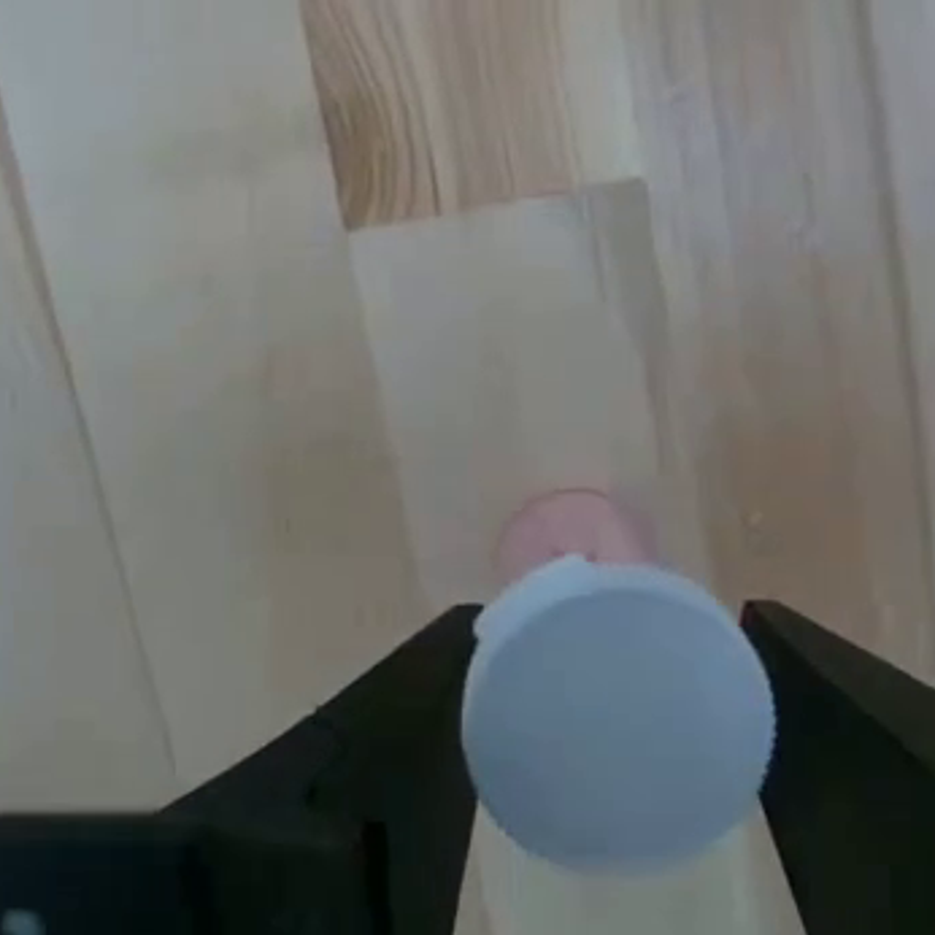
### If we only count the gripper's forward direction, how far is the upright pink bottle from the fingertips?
The upright pink bottle is 2.5 cm ahead.

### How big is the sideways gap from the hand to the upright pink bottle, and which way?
0.5 cm left, more or less.

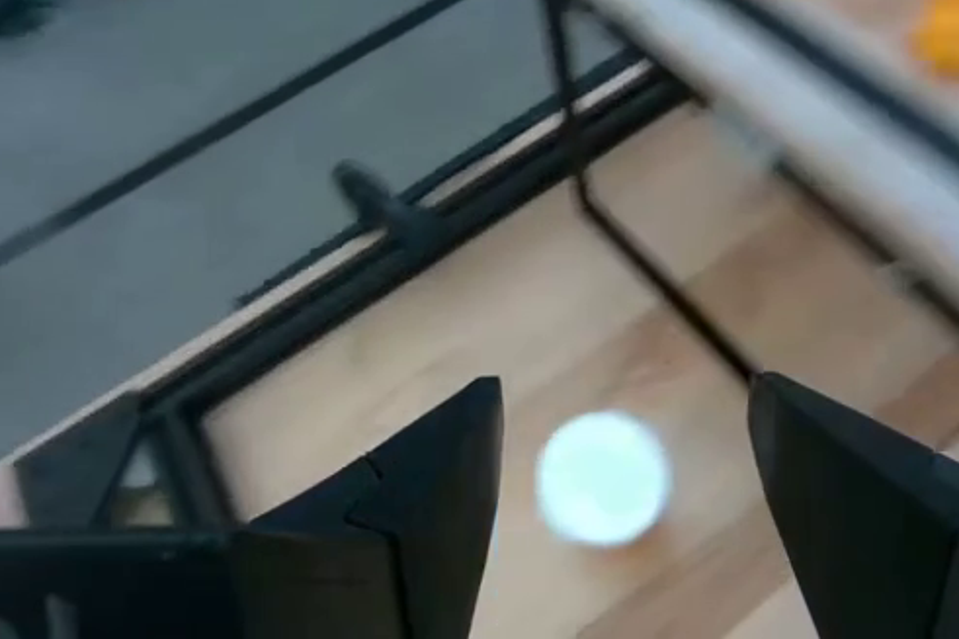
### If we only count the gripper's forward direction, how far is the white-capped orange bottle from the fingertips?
The white-capped orange bottle is 8.5 cm ahead.

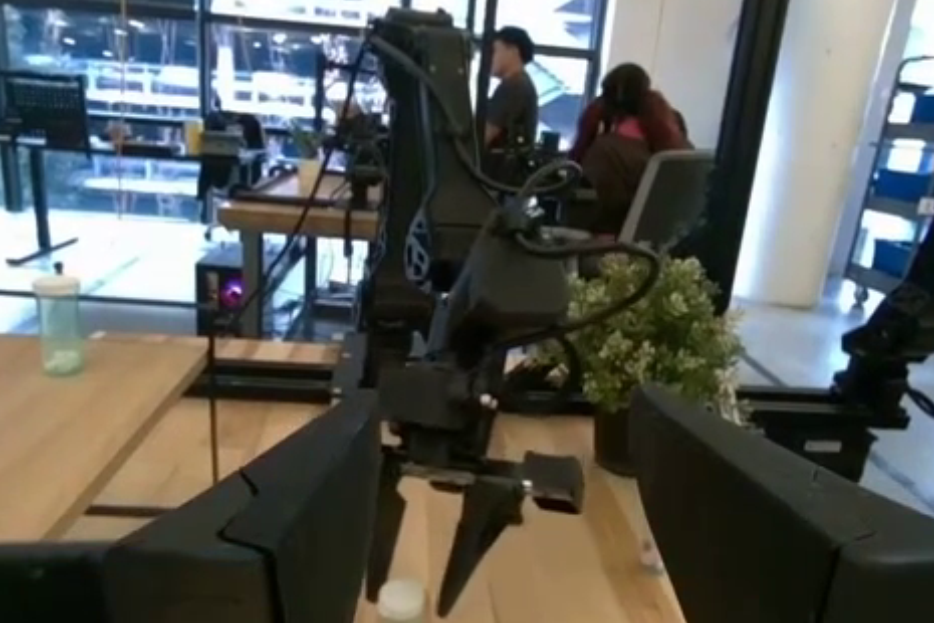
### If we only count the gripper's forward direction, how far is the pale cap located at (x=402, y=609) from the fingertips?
The pale cap located at (x=402, y=609) is 19.2 cm ahead.

